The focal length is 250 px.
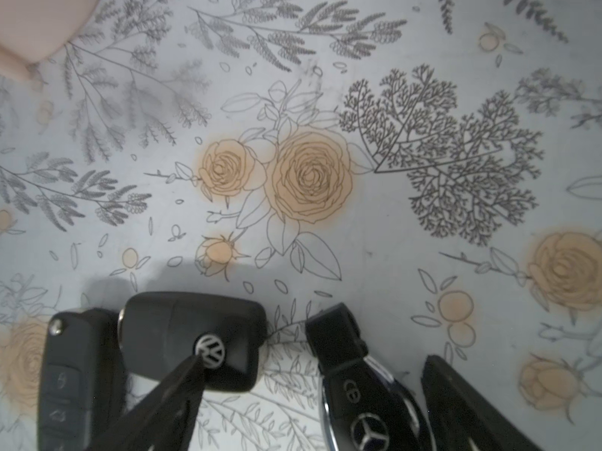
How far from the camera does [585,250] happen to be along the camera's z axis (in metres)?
0.088

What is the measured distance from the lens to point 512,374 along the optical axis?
0.090 meters

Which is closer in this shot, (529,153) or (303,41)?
(529,153)

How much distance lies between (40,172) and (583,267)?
264 mm

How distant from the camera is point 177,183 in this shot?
0.130m

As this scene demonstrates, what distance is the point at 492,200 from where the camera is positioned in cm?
9.7

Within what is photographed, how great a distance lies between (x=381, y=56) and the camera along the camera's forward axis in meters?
0.112

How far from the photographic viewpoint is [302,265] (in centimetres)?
11.2

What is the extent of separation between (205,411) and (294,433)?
1.64 inches

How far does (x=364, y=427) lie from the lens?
87 millimetres

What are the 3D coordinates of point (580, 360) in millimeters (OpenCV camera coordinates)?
(101, 45, 86)

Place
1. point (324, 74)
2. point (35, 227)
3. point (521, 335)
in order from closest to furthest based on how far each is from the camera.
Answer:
point (521, 335) → point (324, 74) → point (35, 227)

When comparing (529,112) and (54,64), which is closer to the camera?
(529,112)

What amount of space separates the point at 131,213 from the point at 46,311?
69mm

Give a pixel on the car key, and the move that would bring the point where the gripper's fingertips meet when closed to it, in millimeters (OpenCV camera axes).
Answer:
[362,394], offset (17, 5, -6)

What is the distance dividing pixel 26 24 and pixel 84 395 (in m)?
0.175

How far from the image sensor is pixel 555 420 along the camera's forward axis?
86mm

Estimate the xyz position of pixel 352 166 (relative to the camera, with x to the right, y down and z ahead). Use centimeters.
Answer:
(2.3, -2.4, 11.1)
